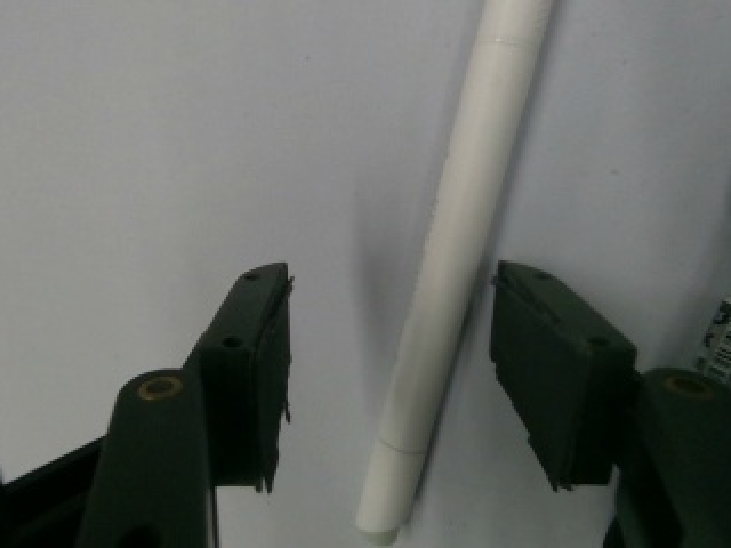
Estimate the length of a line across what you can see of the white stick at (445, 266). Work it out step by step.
Actual size ≈ 1.2 cm
Edges: (424, 261), (475, 274)
Apparent size = sqrt((475 - 424)^2 + (274 - 261)^2) = 53 px
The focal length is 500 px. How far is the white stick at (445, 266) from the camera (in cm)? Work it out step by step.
Depth = focal length * actual size / apparent size = 500 * 1.2 / 53 = 11.3 cm
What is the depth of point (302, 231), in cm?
13.7
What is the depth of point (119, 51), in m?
0.161
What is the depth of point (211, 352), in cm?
7.1
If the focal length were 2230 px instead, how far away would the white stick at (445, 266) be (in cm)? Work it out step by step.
Depth = focal length * actual size / apparent size = 2230 * 1.2 / 53 = 50.5 cm
